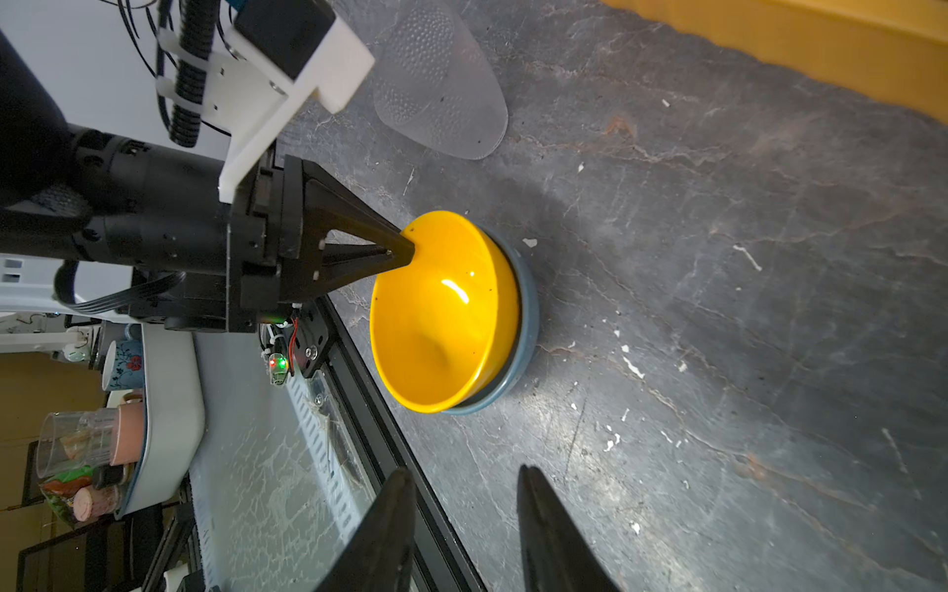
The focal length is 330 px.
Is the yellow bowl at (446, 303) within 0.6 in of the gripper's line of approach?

No

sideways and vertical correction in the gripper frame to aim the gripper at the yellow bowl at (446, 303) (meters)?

Left by 0.010 m and down by 0.028 m

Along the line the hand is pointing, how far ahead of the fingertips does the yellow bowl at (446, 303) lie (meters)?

0.153 m

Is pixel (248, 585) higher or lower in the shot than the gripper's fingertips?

Lower

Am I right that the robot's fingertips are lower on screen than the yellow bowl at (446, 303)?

Yes

